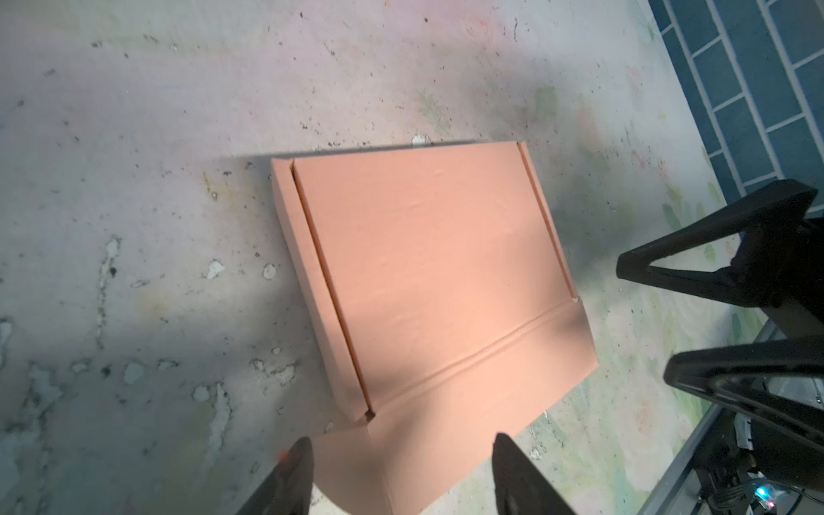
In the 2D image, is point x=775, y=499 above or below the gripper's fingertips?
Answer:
Below.
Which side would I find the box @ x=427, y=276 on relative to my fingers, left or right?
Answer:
Right.
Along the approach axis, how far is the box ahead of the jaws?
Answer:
0.061 metres.
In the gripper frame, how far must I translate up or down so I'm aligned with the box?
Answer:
Up: 0.029 metres.
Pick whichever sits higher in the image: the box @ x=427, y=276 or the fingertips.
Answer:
The box @ x=427, y=276.
